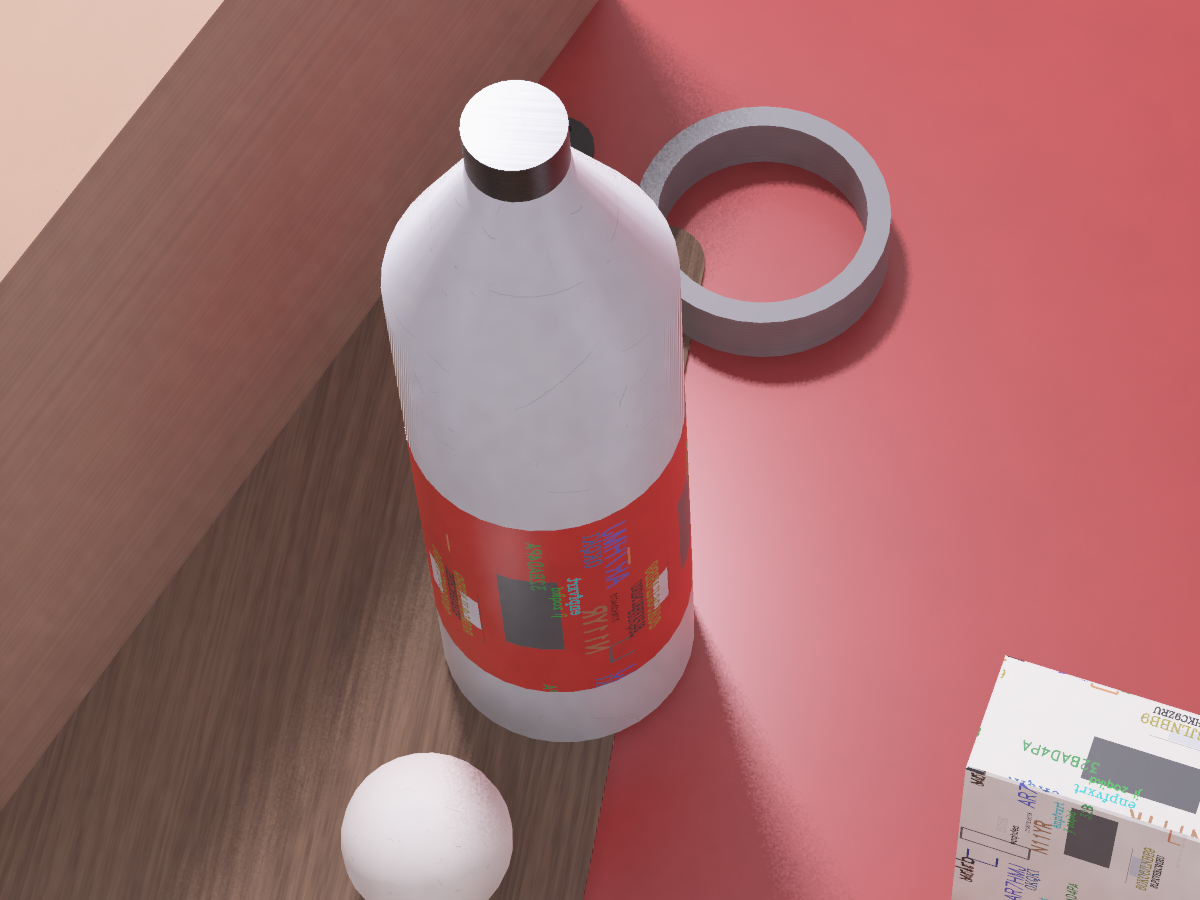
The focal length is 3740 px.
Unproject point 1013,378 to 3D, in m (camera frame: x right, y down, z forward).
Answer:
(0.149, -0.026, 1.342)

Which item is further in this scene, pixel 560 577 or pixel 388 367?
pixel 388 367

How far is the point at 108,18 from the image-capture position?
1.138 meters

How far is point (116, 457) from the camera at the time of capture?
48.20 inches

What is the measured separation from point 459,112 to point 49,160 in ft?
0.880

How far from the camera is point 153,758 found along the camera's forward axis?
1.281 meters

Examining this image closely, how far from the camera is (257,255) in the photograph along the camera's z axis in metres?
1.251

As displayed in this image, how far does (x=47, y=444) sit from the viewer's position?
1173mm

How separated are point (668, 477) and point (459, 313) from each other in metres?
0.122

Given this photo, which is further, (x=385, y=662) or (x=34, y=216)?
(x=385, y=662)

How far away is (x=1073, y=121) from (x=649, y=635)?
0.964ft

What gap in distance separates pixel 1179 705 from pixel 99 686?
1.221 ft

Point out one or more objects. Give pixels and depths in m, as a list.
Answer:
- ball (426, 831): 1.203 m

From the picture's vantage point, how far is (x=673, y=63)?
4.642 ft

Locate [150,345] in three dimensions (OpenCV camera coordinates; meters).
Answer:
(-0.145, -0.034, 1.208)

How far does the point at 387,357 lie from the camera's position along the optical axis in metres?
1.355

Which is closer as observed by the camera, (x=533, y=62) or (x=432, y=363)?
(x=432, y=363)

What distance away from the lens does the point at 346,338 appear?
1.357m
